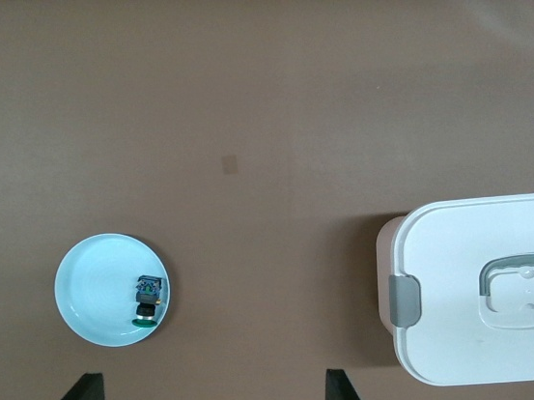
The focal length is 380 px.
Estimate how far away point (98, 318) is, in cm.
61.6
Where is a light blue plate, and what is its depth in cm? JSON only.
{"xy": [98, 272], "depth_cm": 61.0}
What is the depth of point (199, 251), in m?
0.611
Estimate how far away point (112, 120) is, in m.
0.592
